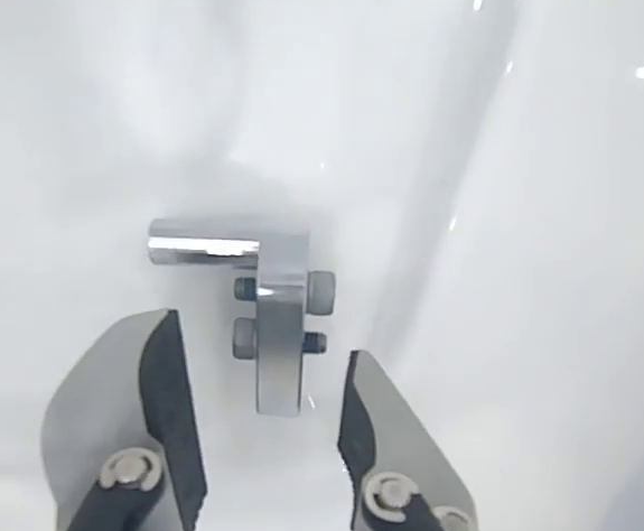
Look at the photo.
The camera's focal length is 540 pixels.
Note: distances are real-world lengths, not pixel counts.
Please determine how far apart the point at (x=45, y=316) and the point at (x=183, y=187) are. Answer: 4.3 centimeters
As seen in the photo, which lies farther from the camera: the point at (x=258, y=178) or the point at (x=343, y=315)? Answer: The point at (x=343, y=315)
Less than 7 centimeters between the lens and the point at (x=292, y=170)? Reply YES or NO. Answer: NO
